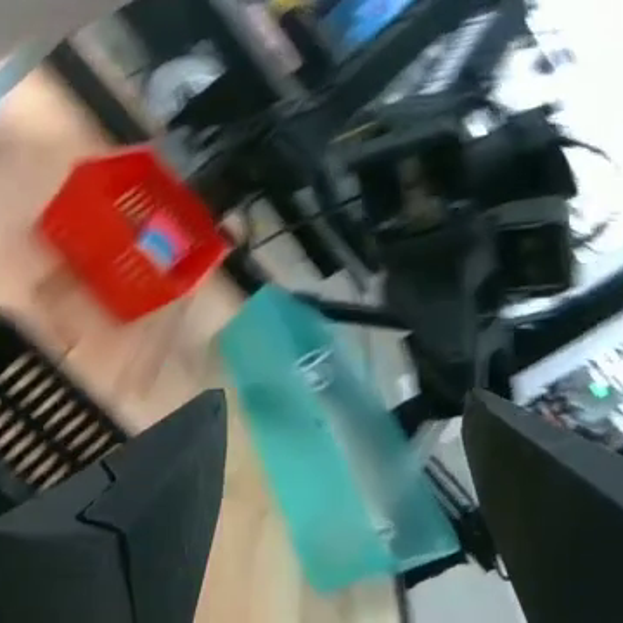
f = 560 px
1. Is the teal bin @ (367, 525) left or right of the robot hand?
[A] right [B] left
[A] right
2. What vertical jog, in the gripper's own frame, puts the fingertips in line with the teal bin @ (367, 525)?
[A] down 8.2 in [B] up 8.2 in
[A] down 8.2 in
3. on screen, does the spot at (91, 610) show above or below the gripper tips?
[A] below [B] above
[A] below
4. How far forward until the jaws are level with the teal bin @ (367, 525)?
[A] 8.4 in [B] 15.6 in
[A] 8.4 in
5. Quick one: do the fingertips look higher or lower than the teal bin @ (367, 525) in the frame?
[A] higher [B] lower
[A] higher
